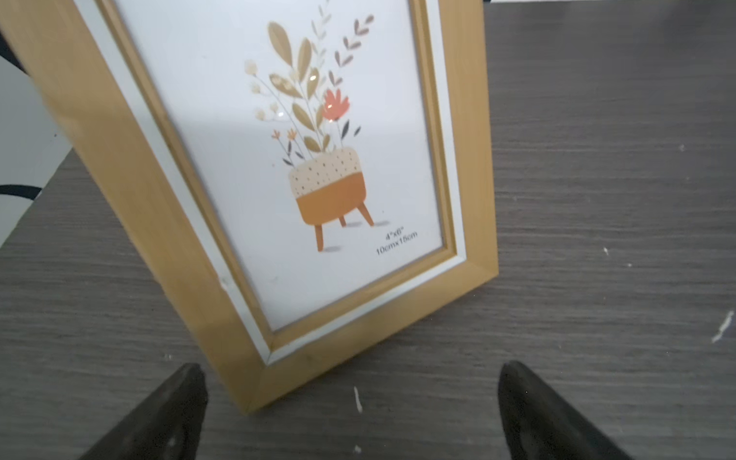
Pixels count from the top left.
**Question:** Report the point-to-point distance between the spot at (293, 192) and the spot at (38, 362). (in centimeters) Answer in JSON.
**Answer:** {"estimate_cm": 17.3}

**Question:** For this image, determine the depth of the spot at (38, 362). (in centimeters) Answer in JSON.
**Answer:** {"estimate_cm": 16.9}

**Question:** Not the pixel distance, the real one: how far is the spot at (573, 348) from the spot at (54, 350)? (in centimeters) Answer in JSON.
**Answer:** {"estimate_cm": 27.3}

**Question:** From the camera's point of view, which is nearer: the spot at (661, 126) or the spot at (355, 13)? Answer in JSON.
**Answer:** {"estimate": "spot at (355, 13)"}

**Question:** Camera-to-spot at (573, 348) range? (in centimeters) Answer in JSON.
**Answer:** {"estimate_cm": 17.5}

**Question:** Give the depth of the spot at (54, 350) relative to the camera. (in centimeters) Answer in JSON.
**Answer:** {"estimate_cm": 17.3}

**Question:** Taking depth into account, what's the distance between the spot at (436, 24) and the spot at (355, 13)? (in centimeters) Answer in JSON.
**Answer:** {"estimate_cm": 3.1}

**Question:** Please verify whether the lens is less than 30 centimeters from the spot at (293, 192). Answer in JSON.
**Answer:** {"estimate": true}

